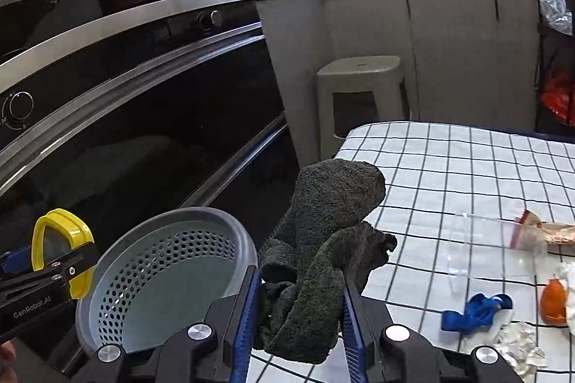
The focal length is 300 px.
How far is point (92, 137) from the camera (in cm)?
39.8
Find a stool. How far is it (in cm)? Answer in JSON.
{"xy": [375, 78], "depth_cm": 86.4}
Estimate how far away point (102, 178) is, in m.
0.430
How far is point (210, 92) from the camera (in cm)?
62.1
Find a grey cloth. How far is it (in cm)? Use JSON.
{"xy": [324, 239], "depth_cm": 12.4}
